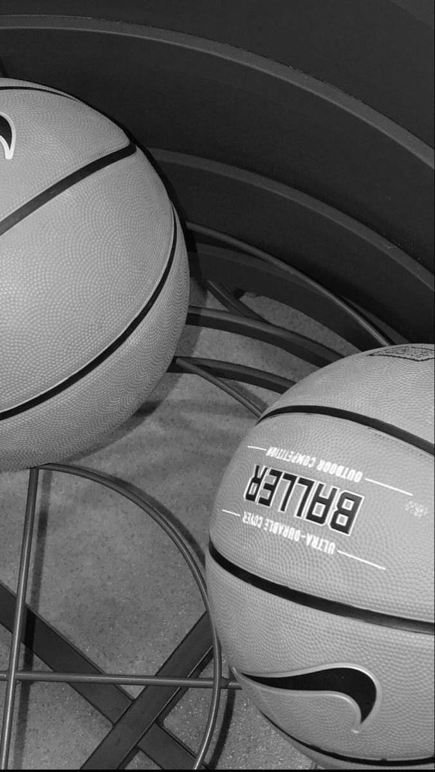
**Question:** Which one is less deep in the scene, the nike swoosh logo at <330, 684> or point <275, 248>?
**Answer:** The nike swoosh logo at <330, 684>

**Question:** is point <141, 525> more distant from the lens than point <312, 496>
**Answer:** Yes

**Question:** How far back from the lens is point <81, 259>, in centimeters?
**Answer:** Approx. 74.1 centimetres

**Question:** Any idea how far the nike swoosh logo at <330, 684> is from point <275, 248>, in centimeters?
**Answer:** Approx. 40.6 centimetres

